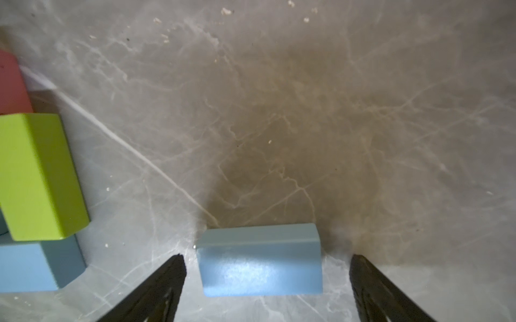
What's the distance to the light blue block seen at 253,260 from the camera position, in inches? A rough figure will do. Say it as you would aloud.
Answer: Four inches.
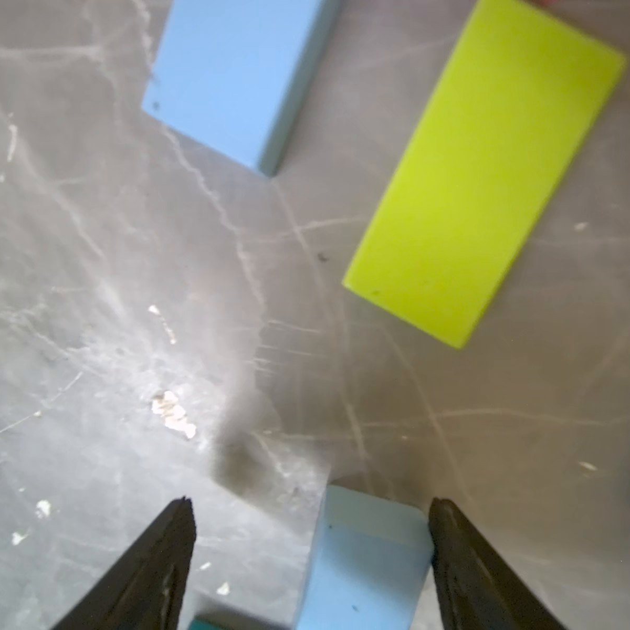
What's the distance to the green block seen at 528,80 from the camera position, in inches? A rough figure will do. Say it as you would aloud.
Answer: Three inches.
